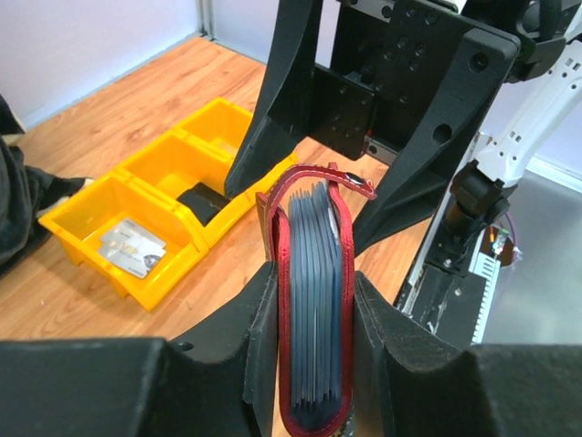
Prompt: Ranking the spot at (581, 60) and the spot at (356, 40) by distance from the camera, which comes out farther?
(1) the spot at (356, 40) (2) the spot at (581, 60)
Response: (2)

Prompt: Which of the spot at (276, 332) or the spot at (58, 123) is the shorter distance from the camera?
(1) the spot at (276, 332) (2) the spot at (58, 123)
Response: (1)

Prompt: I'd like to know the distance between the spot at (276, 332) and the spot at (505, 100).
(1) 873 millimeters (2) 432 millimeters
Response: (1)

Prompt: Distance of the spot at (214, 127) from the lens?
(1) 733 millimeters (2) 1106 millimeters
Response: (1)

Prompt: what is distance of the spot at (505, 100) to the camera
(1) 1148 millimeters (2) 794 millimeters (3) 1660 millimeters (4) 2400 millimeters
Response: (2)

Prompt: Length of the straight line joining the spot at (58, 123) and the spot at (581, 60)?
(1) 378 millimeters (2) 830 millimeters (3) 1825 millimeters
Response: (2)

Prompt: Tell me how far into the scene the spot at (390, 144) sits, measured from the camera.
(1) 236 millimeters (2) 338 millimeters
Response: (1)

